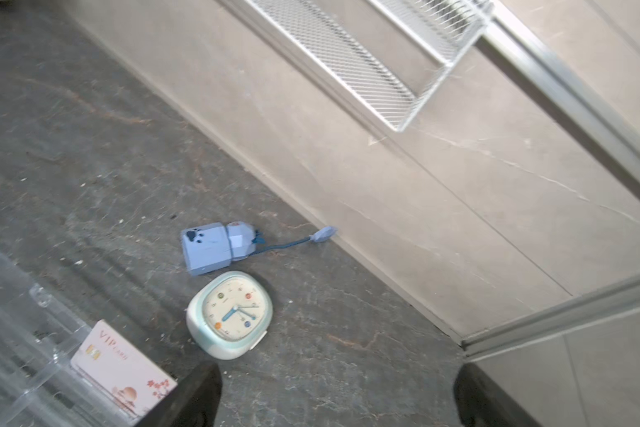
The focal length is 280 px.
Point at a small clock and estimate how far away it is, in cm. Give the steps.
Position in the image: (229, 312)
Endpoints: (205, 286), (255, 344)
Span in pixels = sqrt((255 - 205)^2 + (344 - 286)^2) = 77 px
Actual span ≈ 9.8 cm
Depth = focal length * actual span / span in pixels = 280 * 9.8 / 77 = 35.6 cm
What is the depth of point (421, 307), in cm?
60.8
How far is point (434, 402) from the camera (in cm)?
49.6
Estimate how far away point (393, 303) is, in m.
0.572
